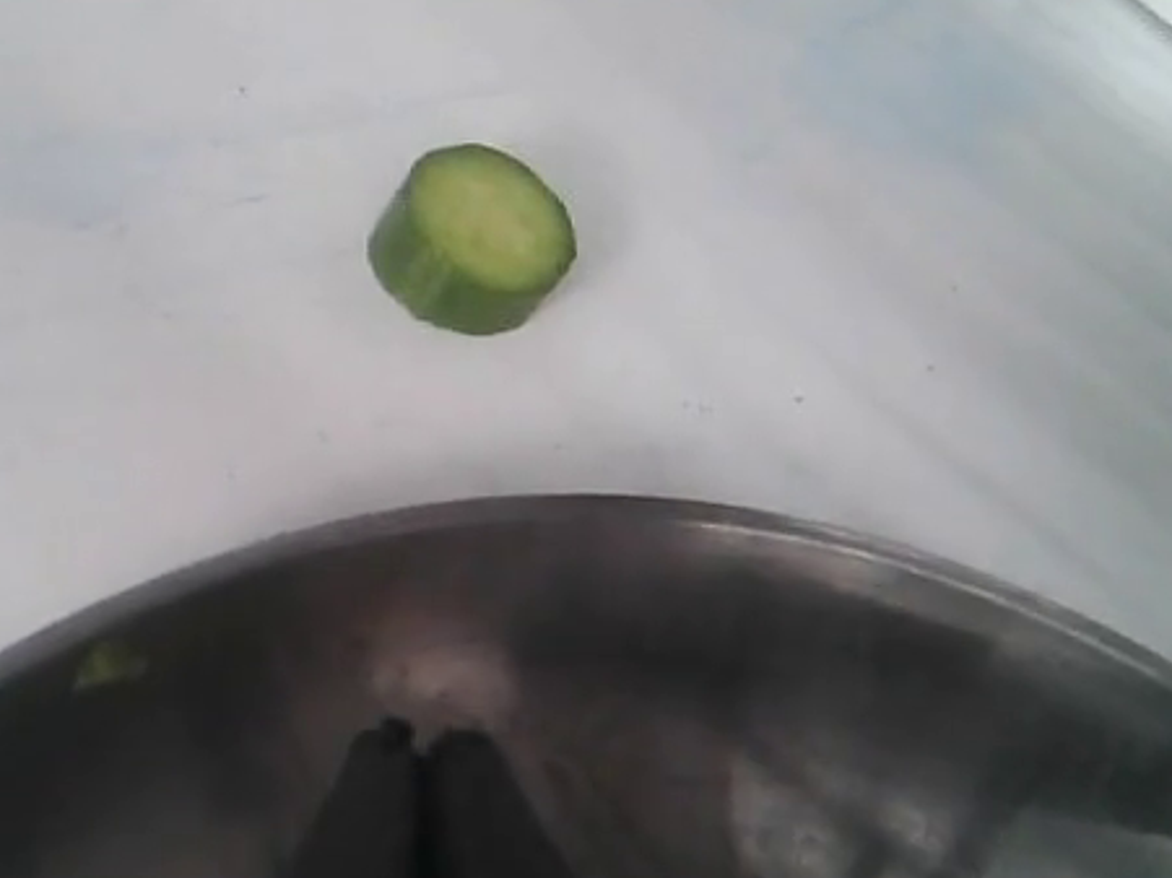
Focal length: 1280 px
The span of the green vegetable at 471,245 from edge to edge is 2.5 cm.
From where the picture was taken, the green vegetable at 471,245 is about 18.0 cm away.
